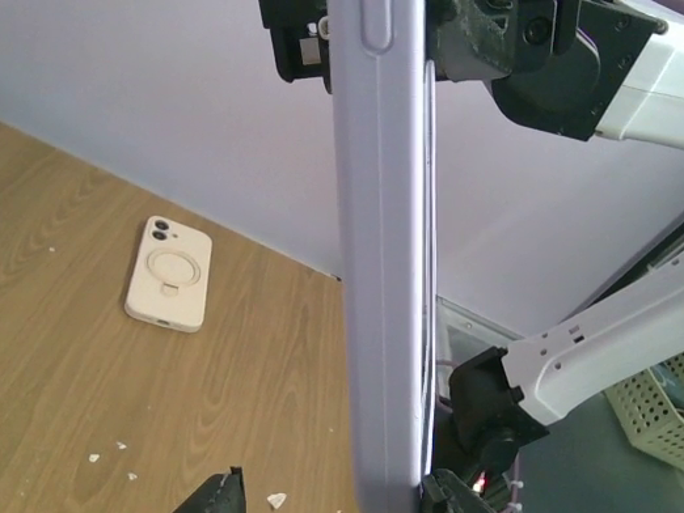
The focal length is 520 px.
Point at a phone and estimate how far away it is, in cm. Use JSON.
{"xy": [168, 282], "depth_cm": 52.4}
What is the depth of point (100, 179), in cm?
59.5
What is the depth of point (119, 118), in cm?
62.5
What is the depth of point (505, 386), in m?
0.442
